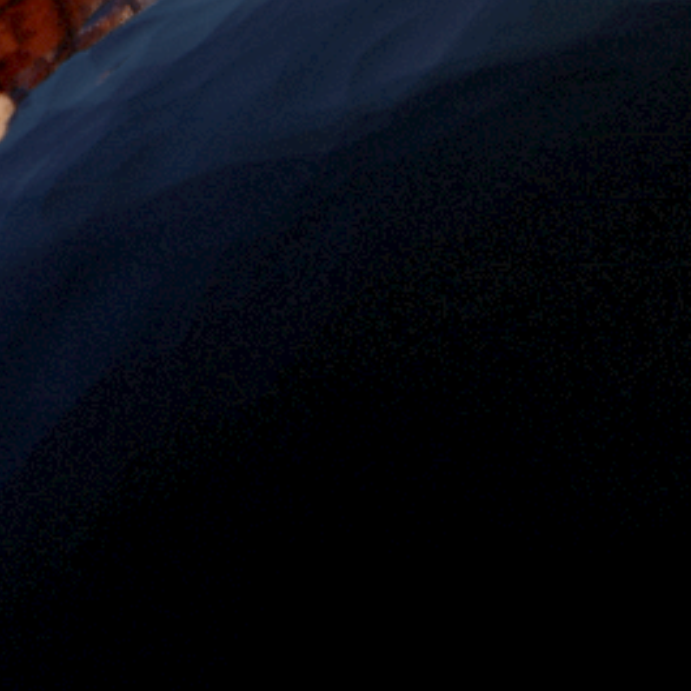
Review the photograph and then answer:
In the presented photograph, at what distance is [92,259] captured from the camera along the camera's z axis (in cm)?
1630

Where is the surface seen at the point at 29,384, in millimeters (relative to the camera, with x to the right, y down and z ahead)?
(-5487, 709, 14294)

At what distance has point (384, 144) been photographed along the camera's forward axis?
15076 mm

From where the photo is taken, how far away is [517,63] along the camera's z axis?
49.7 ft

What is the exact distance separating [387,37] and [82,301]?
328 inches

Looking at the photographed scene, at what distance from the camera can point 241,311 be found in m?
13.4

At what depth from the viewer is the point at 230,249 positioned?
1474cm

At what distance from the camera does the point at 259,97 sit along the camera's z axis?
18.1 meters

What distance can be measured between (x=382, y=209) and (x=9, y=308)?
7.72 metres

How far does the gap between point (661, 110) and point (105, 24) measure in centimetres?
1782

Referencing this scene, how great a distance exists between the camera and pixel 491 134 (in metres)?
14.1

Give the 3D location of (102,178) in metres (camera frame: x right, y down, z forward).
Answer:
(-5.35, -3.61, 18.40)

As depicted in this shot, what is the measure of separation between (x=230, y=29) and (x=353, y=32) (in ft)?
13.5

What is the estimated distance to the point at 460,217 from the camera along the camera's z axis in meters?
12.9

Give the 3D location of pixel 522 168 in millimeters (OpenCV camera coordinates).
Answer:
(2719, -2706, 13171)

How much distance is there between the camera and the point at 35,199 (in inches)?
746
